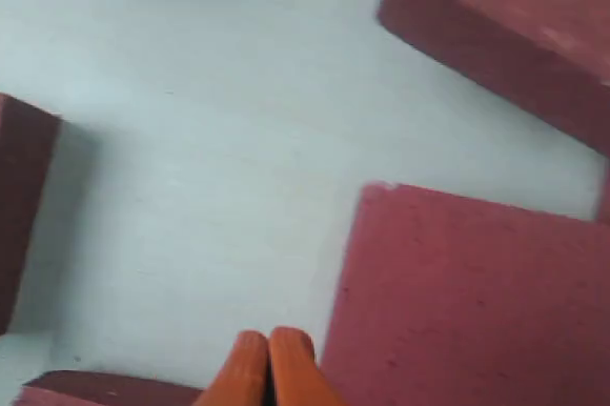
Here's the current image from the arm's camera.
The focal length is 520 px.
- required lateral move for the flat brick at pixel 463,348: right
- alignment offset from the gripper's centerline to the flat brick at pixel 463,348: right: 79 millimeters, down: 47 millimeters
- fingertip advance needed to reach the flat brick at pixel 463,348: 79 millimeters
